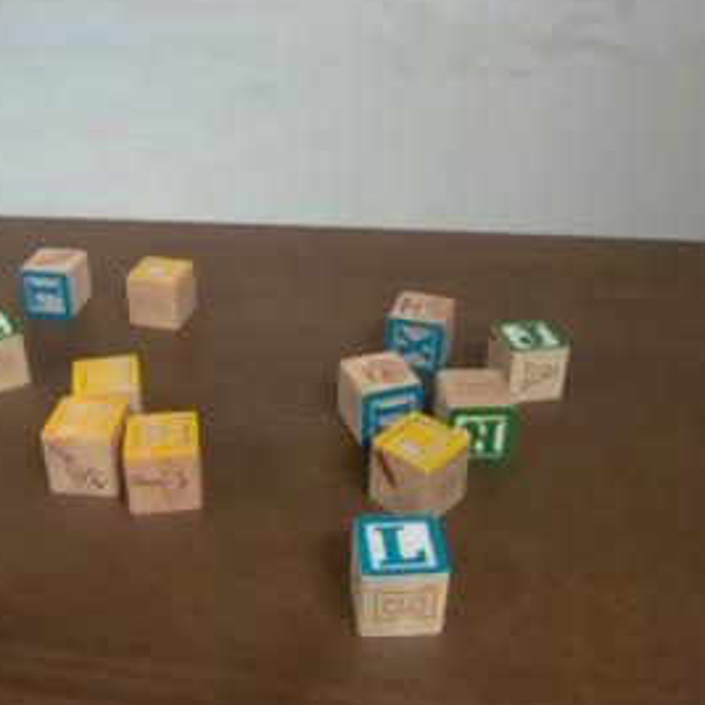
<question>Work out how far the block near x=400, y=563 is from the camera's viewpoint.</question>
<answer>295 mm</answer>
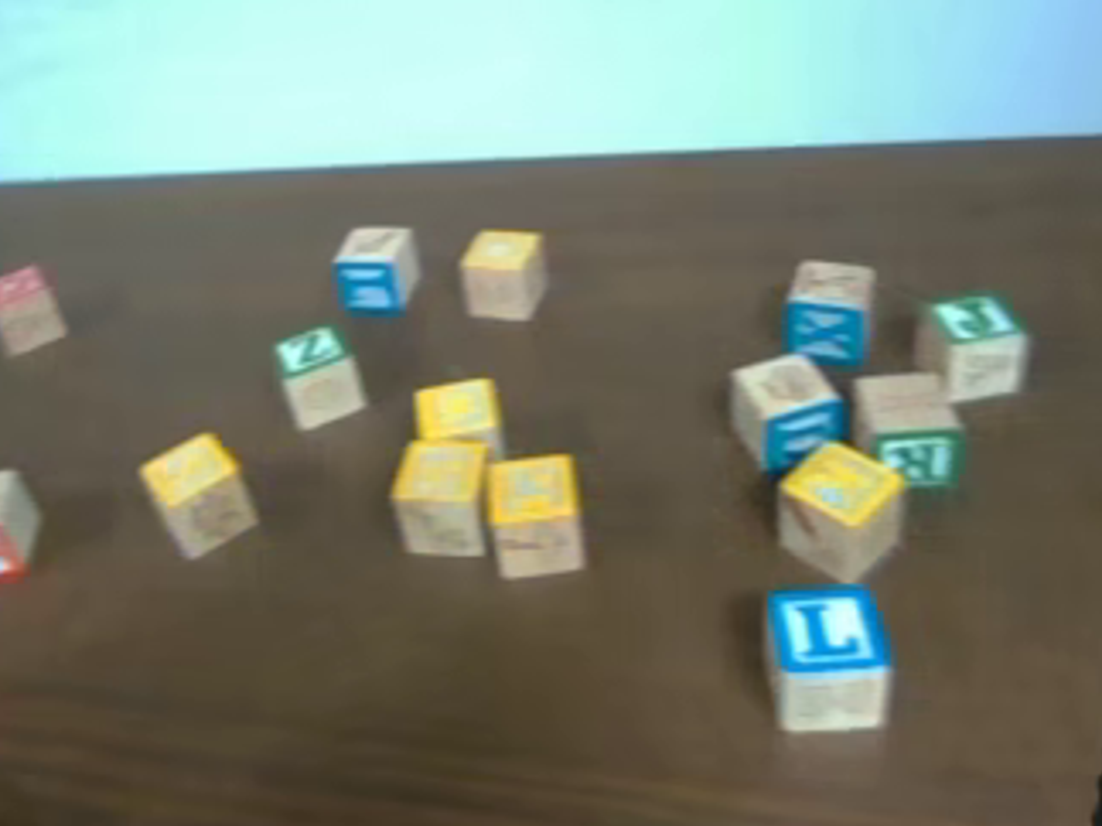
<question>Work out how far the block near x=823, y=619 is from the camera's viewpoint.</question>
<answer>338 mm</answer>
